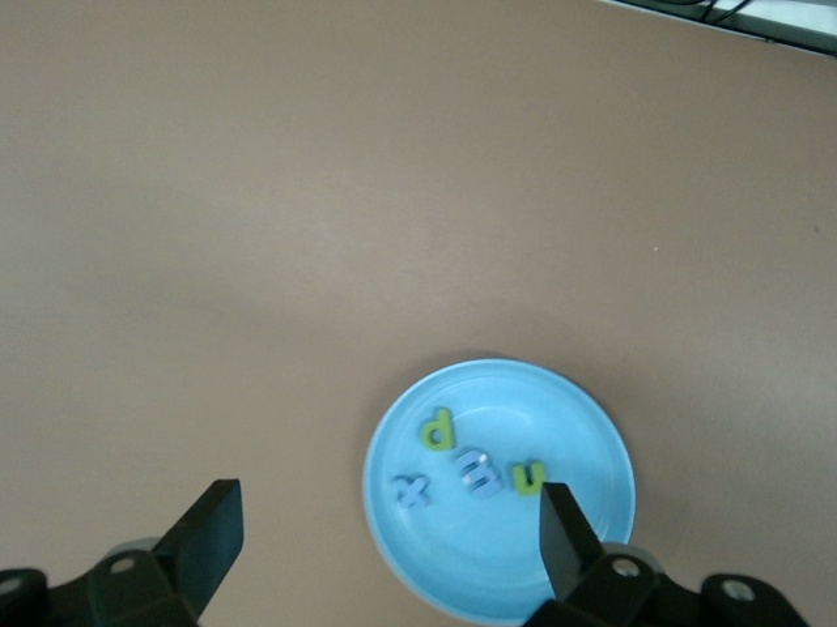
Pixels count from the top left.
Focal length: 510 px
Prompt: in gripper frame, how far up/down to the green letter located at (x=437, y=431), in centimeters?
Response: You'd move 4.9 cm down.

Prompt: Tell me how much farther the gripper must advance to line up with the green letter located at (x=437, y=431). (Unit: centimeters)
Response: Something like 23.7 cm.

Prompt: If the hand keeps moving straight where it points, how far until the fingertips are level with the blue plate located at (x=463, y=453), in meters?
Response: Around 0.232 m to go.

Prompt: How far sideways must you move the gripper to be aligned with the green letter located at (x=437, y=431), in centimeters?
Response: Best guess: 2.2 cm right.

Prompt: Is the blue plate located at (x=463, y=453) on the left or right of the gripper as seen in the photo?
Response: Confirmed: right.

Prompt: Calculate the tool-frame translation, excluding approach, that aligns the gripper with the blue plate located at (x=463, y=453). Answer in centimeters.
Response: Move the gripper 4.2 cm right and 6.5 cm down.

